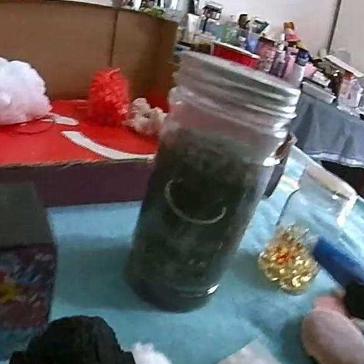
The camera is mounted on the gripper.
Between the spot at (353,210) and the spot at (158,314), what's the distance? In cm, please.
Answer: about 35.2 cm
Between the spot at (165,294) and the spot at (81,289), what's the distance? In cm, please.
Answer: about 4.6 cm
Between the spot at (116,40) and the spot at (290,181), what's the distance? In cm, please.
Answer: about 28.5 cm
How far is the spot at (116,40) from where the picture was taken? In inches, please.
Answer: about 18.4 in
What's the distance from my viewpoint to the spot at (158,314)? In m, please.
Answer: about 0.185 m
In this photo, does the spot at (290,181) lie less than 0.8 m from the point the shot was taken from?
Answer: yes
